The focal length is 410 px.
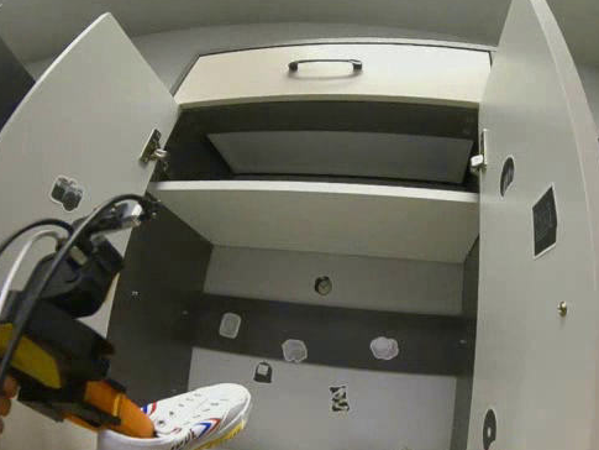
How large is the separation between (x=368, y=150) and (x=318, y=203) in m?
0.213

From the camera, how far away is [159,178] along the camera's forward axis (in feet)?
1.983

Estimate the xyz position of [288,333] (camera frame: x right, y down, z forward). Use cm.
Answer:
(-2.7, 23.7, 74.9)

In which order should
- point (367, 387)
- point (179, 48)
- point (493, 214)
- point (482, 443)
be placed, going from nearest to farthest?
point (482, 443) < point (493, 214) < point (367, 387) < point (179, 48)

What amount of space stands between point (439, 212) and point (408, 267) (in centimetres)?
27.7

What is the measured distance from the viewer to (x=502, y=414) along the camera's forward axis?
0.232m

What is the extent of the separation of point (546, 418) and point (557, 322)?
0.196 feet

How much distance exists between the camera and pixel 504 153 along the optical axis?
33.6cm

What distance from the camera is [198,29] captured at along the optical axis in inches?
92.27

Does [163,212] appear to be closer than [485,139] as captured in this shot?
No

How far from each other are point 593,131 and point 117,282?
56.6 centimetres

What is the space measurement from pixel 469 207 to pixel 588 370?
0.374 metres

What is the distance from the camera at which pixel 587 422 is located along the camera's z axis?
107 millimetres

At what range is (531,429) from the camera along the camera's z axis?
0.544 ft

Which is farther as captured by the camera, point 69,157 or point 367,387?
point 367,387

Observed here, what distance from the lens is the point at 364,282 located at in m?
0.760

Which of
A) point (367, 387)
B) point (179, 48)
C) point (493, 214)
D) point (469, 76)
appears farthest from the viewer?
point (179, 48)

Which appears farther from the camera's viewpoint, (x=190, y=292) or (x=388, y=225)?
(x=190, y=292)

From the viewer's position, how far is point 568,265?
0.163 meters

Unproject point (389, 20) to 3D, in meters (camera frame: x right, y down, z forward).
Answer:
(0.443, -1.402, 2.027)

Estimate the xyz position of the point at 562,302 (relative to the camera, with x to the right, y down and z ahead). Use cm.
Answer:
(13.0, 4.1, 16.1)

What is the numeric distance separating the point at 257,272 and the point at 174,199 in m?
0.282

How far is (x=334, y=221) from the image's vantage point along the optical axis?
60.9cm
